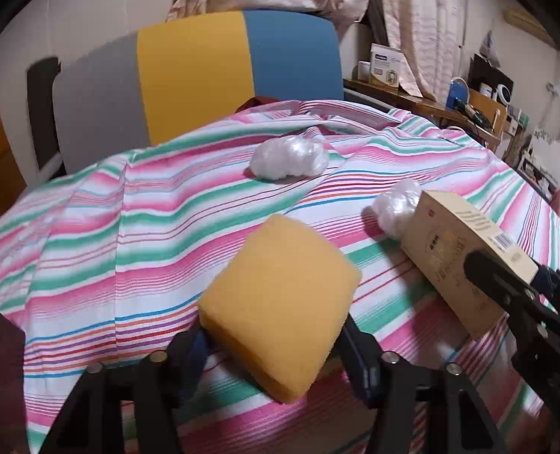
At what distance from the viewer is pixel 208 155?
0.274 m

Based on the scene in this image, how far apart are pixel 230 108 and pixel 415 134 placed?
0.587m

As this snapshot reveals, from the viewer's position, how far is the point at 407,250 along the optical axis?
157mm

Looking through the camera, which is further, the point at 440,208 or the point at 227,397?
the point at 440,208

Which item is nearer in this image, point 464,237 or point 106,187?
point 464,237

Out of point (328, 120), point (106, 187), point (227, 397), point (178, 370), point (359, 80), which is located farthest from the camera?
point (359, 80)

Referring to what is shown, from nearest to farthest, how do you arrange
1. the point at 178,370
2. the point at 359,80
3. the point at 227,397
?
the point at 178,370
the point at 227,397
the point at 359,80

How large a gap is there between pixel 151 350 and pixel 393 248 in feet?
0.594

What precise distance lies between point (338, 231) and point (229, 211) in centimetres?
9.0

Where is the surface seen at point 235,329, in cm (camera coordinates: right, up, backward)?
(-1.6, -3.7, -7.6)

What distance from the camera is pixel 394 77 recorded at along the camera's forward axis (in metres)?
0.868

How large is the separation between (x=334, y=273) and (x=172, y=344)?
0.077m

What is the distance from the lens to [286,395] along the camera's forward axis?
77 millimetres

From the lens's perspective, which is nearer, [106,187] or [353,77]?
[106,187]

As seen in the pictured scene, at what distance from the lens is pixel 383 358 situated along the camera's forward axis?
2.76 inches

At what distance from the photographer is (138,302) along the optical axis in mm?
124

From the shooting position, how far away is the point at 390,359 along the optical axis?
0.069 meters

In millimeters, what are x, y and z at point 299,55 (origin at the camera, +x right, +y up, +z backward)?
(78, 645, -681)

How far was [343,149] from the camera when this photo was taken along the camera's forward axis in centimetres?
28.6

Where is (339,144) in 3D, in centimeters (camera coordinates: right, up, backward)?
(8.3, 11.7, -30.1)

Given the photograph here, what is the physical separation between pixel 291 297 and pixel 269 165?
15.6 cm

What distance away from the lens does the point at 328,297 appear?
9.2cm
